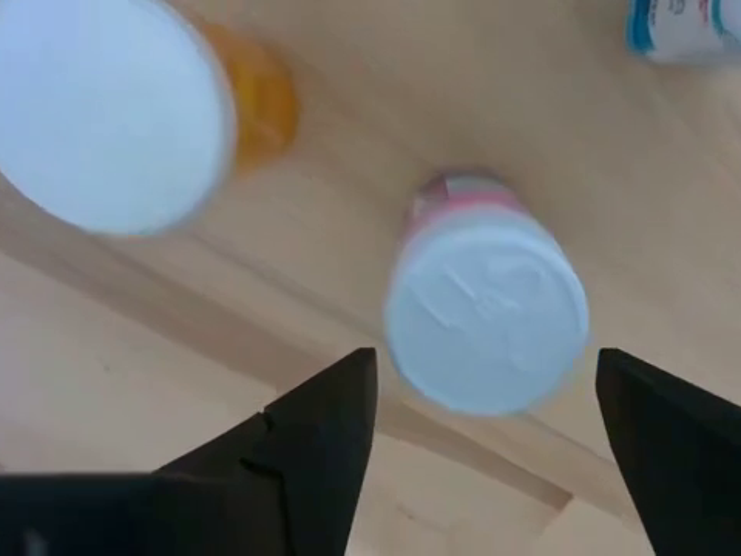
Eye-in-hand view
Any idea how wide the white cap is?

~1.4 inches

Now find how far the orange bottle seen at (125, 107) is from the white cap seen at (485, 334).

~3.0 inches

